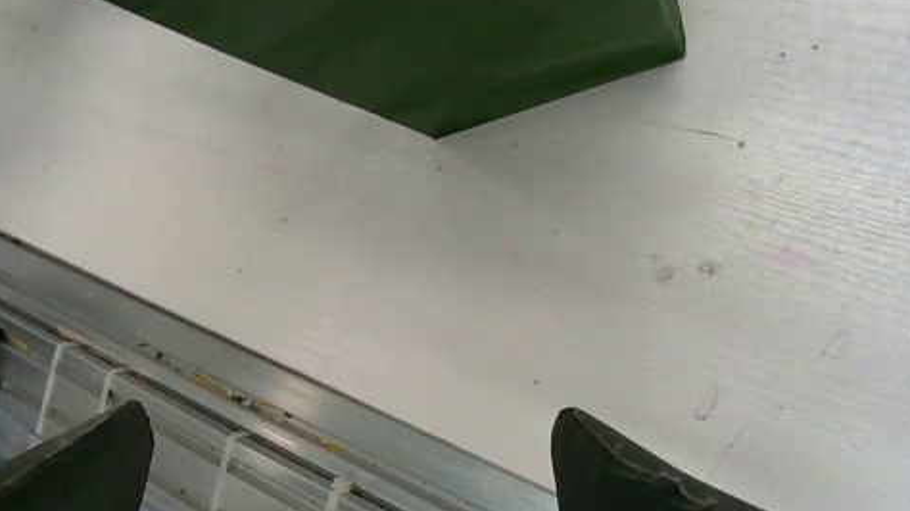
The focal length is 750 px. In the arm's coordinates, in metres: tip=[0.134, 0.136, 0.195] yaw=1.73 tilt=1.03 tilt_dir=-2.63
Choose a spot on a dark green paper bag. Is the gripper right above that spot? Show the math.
Dark green paper bag: at (446, 0)
Going straight down, the gripper lands at: (590, 398)
Offset right in the picture ≈ -0.011 m
Offset up in the picture ≈ 0.118 m
Picture right, in the arm's axes = (cos(yaw), sin(yaw)) = (cos(1.73), sin(1.73)) = (-0.159, 0.987)
Picture up, in the arm's axes = (-sin(yaw), cos(yaw)) = (-0.987, -0.159)
Move = offset right × picture right + offset up × picture up = -0.011 × (-0.159, 0.987) + 0.118 × (-0.987, -0.159) = (-0.115, -0.030) m
New position = tip + move = (0.134, 0.136) + (-0.115, -0.030) = (0.019, 0.106) m
Length of the move = √((-0.115)² + (-0.030)²) = 0.119 m
Lined up (within 0.02 m)? 0.119 ≥ 0.02, so no
